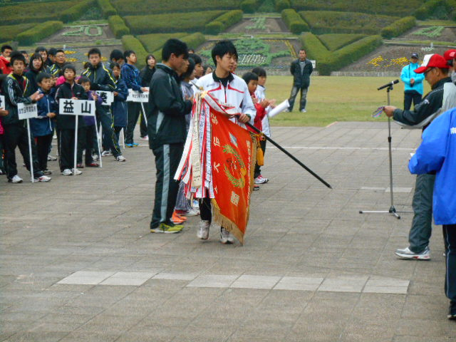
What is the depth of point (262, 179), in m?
19.555
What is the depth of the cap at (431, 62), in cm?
1237.2
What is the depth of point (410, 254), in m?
12.413
